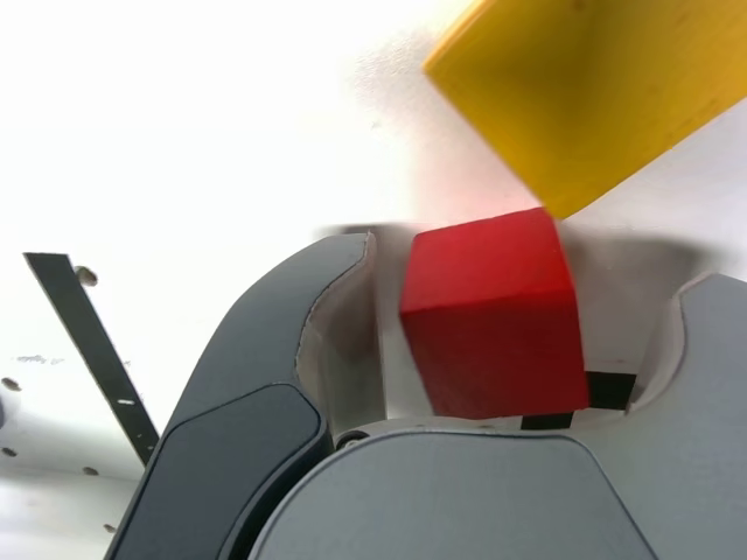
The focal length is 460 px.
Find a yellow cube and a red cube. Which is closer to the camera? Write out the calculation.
Yellow cube: at (595, 93), depth ~ 7.7 cm
Red cube: at (497, 315), depth ~ 10.3 cm
Compare the depths: 7.7 < 10.3
Closer: yellow cube
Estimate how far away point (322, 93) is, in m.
0.122
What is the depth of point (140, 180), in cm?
14.7
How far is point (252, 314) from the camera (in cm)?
9.1
